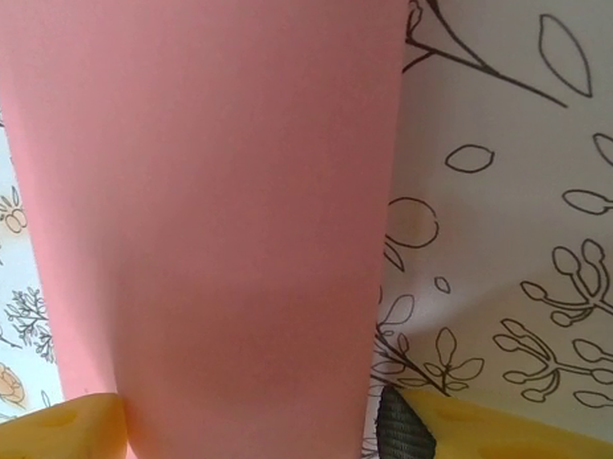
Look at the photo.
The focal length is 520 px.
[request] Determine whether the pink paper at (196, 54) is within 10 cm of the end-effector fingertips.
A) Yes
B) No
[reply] A
